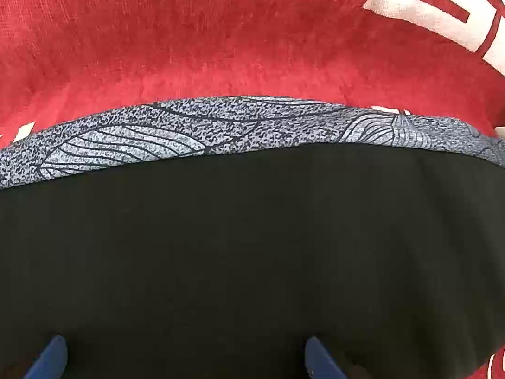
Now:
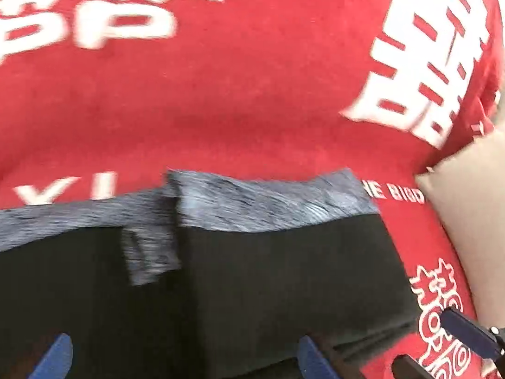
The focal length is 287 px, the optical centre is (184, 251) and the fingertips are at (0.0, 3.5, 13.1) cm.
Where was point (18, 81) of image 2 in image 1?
out of view
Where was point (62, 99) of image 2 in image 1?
out of view
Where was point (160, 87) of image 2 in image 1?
[35, 10]
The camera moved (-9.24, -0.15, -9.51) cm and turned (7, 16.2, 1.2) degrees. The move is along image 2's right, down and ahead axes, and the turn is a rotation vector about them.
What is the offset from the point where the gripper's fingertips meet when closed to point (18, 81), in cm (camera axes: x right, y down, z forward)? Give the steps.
In image 1: out of view, so can't triangulate
Depth by eye ≈ 14.5 cm
Right of the camera ≈ -11.2 cm
Down from the camera ≈ -11.5 cm
Offset = (right, down, depth) − fingertips = (-11.2, -11.5, 14.5) − (0.0, 3.5, 13.1) = (-11.2, -15.0, 1.4) cm
If I closed now, would that point be between the fingertips? no
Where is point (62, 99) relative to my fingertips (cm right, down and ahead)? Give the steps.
In image 1: out of view, so can't triangulate
Depth by eye ≈ 17.3 cm
Right of the camera ≈ -8.8 cm
Down from the camera ≈ -11.0 cm
Offset = (right, down, depth) − fingertips = (-8.8, -11.0, 17.3) − (0.0, 3.5, 13.1) = (-8.8, -14.5, 4.2) cm
If I closed now, would that point be between the fingertips? no
